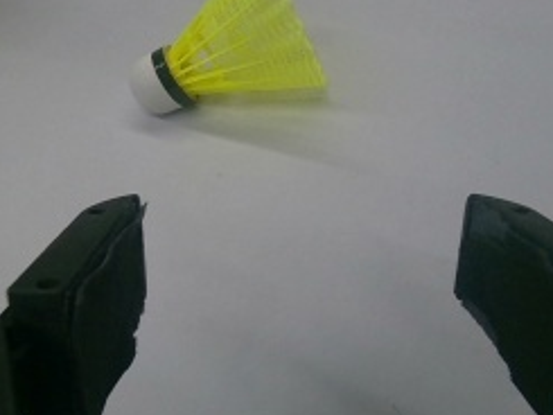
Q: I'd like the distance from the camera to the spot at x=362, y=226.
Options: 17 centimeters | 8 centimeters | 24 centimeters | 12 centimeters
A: 17 centimeters
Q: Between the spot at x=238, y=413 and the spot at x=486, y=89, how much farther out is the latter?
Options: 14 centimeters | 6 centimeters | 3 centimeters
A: 6 centimeters
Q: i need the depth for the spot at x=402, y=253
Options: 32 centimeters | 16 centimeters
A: 16 centimeters
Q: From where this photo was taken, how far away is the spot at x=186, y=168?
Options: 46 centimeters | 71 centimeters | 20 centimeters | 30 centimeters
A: 20 centimeters
